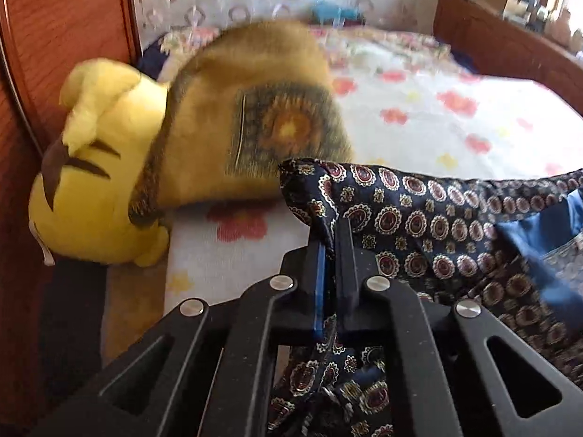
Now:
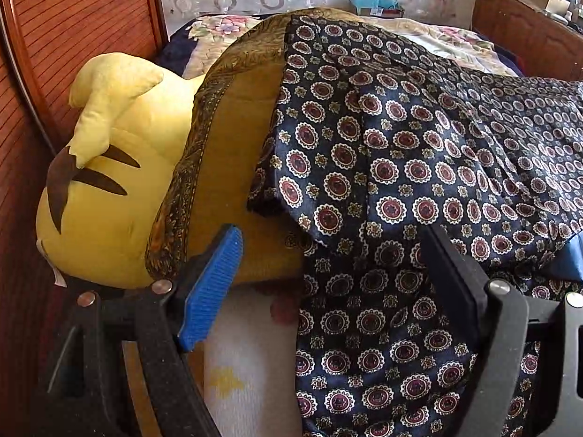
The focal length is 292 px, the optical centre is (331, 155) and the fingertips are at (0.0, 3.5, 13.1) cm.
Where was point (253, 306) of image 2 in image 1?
[204, 229]
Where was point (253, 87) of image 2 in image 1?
[216, 82]
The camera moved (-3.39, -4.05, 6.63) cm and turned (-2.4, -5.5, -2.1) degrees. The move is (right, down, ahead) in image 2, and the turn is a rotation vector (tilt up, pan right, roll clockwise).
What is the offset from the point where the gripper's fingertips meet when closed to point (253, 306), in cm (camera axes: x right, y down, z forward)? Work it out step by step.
Match in image 1: (204, 229)
Lens distortion: too large to triangulate
Depth ≈ 14.3 cm
Right of the camera ≈ -4.3 cm
Down from the camera ≈ 8.4 cm
From the fingertips = (right, down, depth) - fingertips = (-4.3, 8.4, 14.3) - (0.0, 3.5, 13.1) = (-4.3, 4.9, 1.2) cm
Between the fingers? no
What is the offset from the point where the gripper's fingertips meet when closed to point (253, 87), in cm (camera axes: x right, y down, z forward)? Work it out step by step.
Match in image 1: (216, 82)
Lens distortion: too large to triangulate
Depth ≈ 21.5 cm
Right of the camera ≈ -5.9 cm
Down from the camera ≈ -5.2 cm
From the fingertips = (right, down, depth) - fingertips = (-5.9, -5.2, 21.5) - (0.0, 3.5, 13.1) = (-5.9, -8.7, 8.4) cm
Between the fingers? no
